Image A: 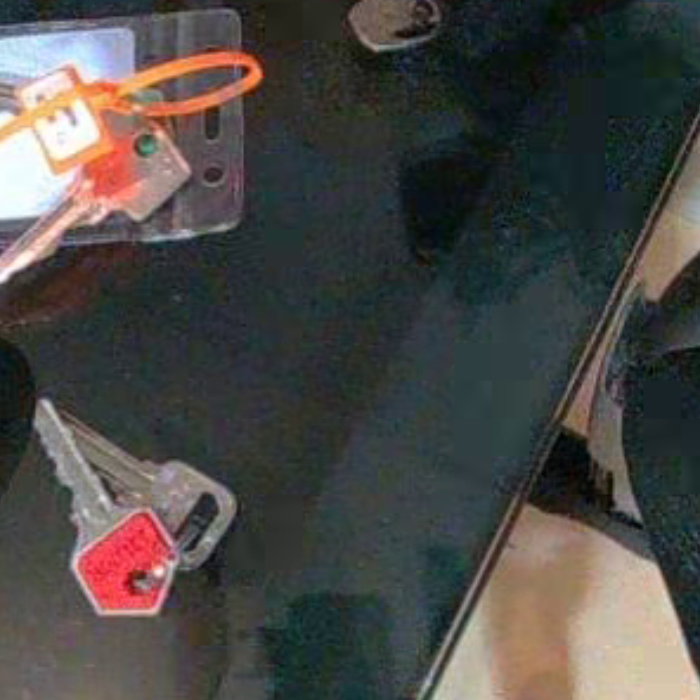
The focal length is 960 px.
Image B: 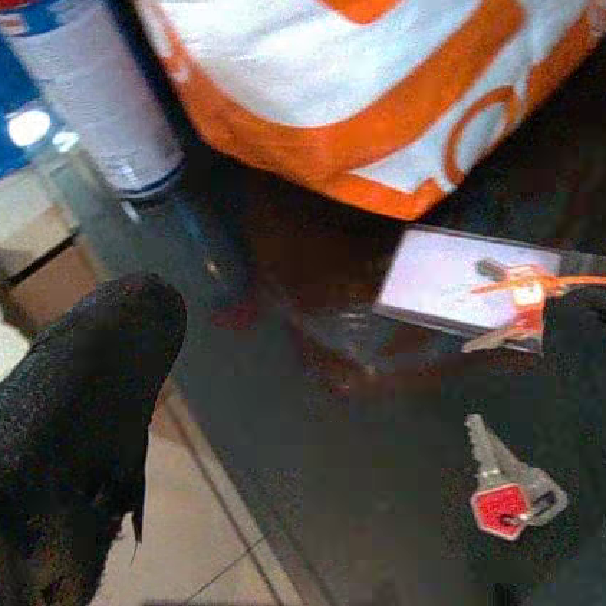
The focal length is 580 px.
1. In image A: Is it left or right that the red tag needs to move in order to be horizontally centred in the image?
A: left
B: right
B
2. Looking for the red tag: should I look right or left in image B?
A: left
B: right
B
